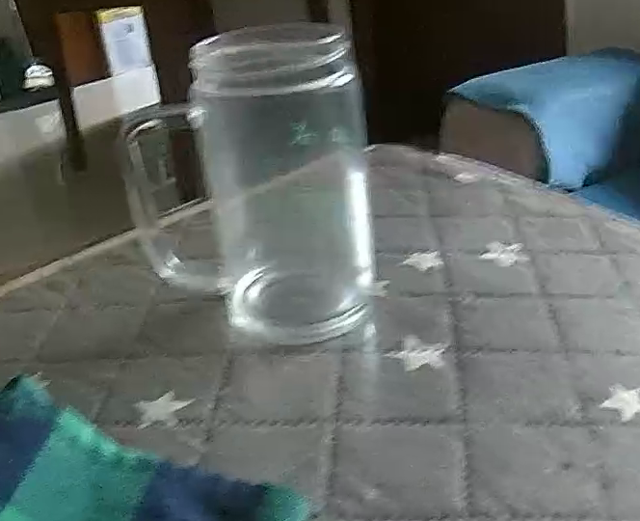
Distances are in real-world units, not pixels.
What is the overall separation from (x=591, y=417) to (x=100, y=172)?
2.81 meters

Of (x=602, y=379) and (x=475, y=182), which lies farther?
(x=475, y=182)

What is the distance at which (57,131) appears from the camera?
142.68 inches

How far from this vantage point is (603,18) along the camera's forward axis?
1883 mm

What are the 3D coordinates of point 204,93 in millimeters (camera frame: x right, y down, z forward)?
(-50, -79, 329)

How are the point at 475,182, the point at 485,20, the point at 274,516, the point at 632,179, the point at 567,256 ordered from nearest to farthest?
the point at 274,516
the point at 567,256
the point at 475,182
the point at 632,179
the point at 485,20

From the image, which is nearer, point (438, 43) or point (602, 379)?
point (602, 379)

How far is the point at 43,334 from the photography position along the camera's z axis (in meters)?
0.39

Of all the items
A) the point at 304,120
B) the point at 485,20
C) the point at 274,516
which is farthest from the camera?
the point at 485,20

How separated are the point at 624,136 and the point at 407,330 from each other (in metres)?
1.33

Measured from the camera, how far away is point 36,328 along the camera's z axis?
0.39 metres

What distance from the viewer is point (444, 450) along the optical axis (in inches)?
11.25

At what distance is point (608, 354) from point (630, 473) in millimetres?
84

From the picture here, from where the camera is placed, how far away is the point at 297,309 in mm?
359

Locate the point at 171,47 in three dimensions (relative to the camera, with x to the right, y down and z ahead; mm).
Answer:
(-622, -986, 3131)

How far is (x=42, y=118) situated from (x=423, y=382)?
4.05 meters

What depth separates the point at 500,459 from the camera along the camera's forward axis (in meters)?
0.28

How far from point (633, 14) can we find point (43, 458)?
202.9 centimetres

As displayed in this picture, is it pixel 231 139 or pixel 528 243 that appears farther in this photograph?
pixel 528 243

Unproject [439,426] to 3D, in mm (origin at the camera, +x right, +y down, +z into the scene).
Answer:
(52, 68, 299)

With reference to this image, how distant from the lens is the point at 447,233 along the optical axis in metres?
0.47

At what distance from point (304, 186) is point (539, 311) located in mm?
147

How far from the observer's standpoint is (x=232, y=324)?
38.0cm
